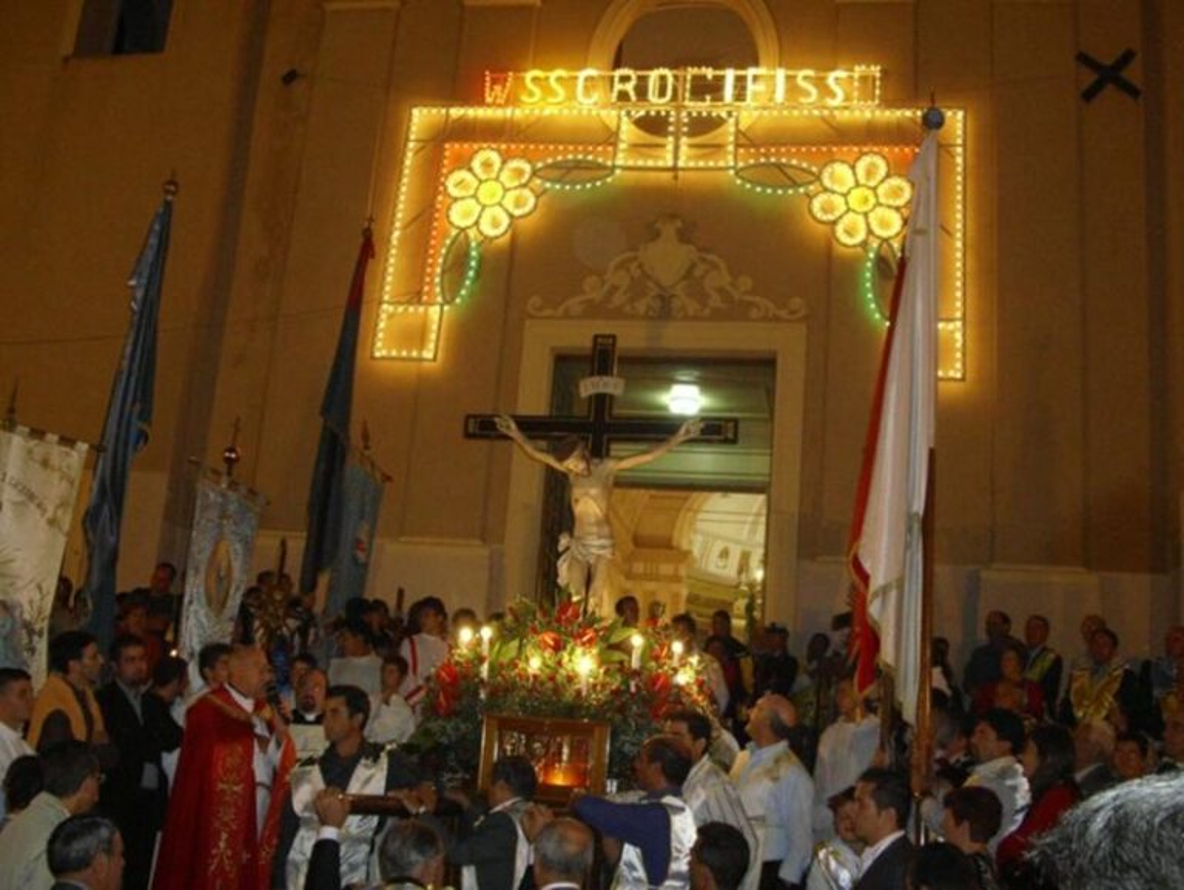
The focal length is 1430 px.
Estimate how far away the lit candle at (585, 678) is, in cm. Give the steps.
Endpoints: (589, 653), (581, 696)
Physical size ≈ 27.2 cm
Size in the image = √((589 − 581)² + (696 − 653)²) = 44 px
Depth = focal length × physical size / size in the image = 1430 × 27.2 / 44 = 884.0 cm
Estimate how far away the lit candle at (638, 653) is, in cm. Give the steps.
Endpoints: (639, 633), (633, 669)
Physical size ≈ 23.5 cm
Size in the image = √((639 − 633)² + (669 − 633)²) = 36 px
Depth = focal length × physical size / size in the image = 1430 × 23.5 / 36 = 933.5 cm
